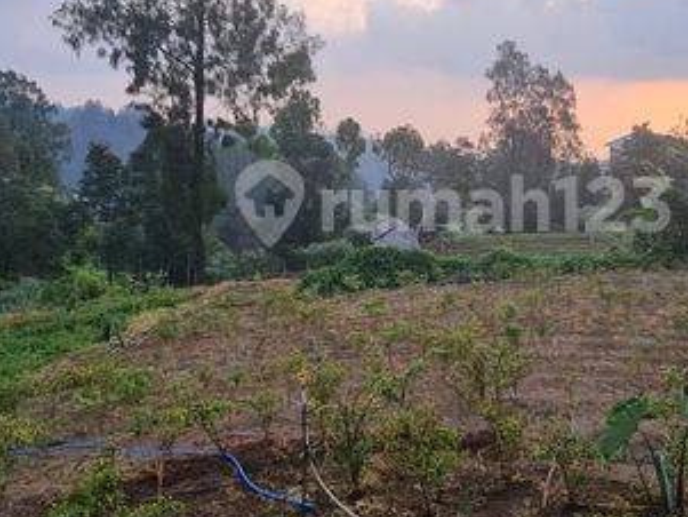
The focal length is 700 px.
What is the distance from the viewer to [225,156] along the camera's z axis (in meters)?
43.3

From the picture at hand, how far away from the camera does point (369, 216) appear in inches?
1456

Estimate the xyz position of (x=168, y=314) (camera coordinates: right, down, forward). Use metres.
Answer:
(-2.91, 0.91, 12.70)

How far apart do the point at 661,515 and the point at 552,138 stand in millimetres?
42358

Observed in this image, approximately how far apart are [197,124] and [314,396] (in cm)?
1505

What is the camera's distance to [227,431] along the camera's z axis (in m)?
5.81

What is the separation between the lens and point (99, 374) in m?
6.30

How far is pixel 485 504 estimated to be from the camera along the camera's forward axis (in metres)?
3.99

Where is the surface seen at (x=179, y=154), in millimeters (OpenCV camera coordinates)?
(-4240, -2839, 19323)

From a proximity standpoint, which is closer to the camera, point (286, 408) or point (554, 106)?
point (286, 408)

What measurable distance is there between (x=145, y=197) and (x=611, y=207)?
2149cm

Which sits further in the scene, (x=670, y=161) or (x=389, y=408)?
(x=670, y=161)

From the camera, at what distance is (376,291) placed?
15.5 metres

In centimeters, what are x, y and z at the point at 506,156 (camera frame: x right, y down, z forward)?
(1060, -660, 4348)

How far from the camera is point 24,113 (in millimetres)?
60764

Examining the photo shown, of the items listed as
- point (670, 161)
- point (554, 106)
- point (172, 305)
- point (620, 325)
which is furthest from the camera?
point (554, 106)

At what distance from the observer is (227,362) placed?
8.66 m

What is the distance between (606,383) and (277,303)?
7591mm

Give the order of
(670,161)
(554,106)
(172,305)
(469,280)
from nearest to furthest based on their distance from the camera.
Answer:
1. (172,305)
2. (469,280)
3. (670,161)
4. (554,106)

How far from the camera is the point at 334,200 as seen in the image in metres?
34.6

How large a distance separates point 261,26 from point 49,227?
11.2m

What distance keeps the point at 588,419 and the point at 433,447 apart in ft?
7.20

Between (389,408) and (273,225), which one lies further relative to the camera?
(273,225)
